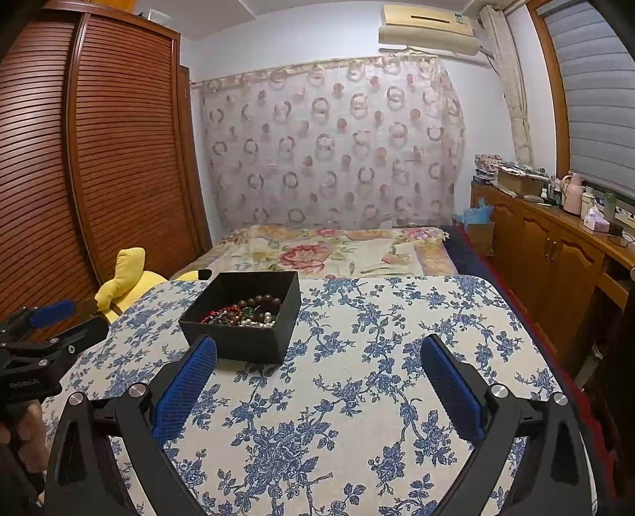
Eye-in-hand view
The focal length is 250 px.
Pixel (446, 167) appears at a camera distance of 1.8 m.
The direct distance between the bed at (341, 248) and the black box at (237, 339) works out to 1.1 m.
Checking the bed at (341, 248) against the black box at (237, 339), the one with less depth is the black box.
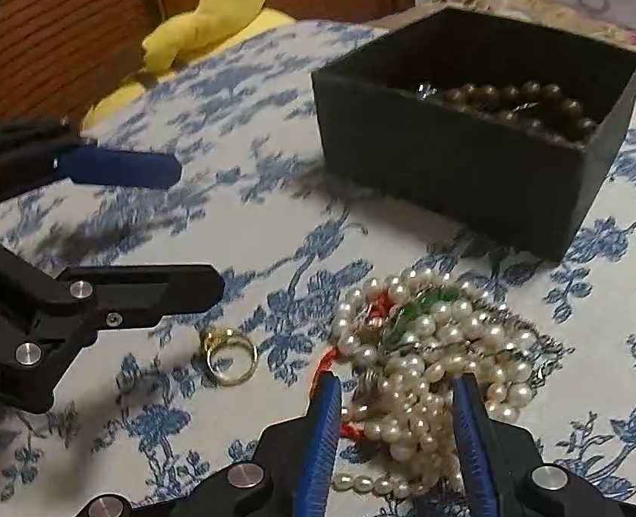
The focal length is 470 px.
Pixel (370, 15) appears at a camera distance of 1.2 m.
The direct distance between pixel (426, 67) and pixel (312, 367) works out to 0.2 m.
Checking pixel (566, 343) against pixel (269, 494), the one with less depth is pixel (269, 494).
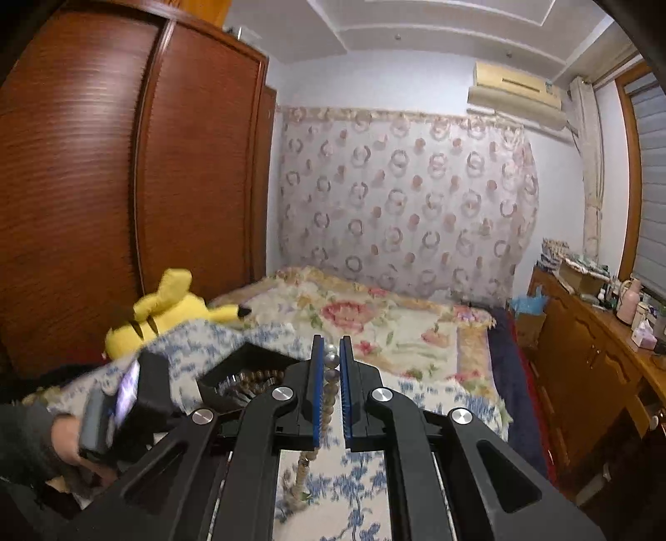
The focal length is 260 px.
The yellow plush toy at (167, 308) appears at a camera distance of 0.7 m.
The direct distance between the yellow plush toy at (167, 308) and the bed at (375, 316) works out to 0.9 m.
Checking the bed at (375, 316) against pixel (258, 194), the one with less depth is the bed at (375, 316).
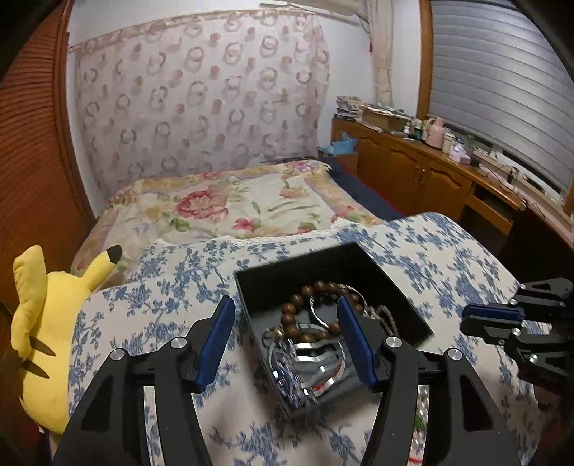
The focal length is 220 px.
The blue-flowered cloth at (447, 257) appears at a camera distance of 0.3 m.
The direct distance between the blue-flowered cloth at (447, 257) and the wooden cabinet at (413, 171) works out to 1.3 m.
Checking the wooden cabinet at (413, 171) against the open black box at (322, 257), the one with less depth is the open black box.
